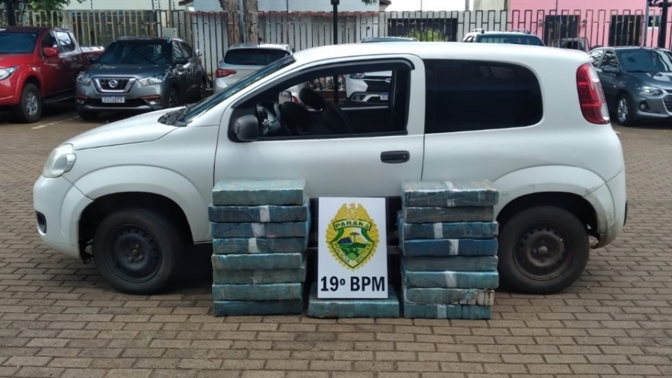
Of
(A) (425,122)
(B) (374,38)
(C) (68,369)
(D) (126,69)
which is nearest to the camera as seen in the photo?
(C) (68,369)

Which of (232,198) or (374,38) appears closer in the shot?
(232,198)

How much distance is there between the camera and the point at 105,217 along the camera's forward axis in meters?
5.50

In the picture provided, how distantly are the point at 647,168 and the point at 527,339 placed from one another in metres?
7.04

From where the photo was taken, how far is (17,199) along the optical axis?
8.66 metres

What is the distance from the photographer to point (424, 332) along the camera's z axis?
16.1ft

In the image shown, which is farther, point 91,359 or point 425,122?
point 425,122

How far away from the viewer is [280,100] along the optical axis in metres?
5.91

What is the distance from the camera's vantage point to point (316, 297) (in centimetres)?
516

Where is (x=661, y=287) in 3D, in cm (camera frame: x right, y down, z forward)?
(251, 76, 582)

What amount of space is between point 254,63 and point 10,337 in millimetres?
10908

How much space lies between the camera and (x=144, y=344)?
186 inches

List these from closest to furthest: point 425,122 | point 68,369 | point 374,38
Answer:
point 68,369 < point 425,122 < point 374,38

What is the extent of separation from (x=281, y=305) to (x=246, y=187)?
0.85 meters

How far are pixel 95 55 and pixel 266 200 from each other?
15391 millimetres

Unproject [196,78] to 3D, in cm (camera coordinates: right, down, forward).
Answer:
(-318, -253, 1723)

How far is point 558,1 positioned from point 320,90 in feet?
107

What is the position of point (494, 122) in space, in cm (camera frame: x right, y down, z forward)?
(114, -47, 542)

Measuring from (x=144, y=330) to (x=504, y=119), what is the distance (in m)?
2.89

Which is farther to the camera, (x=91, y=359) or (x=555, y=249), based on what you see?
(x=555, y=249)

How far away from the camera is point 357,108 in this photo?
20.1 feet

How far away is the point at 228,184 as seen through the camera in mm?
5078

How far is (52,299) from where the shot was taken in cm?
555
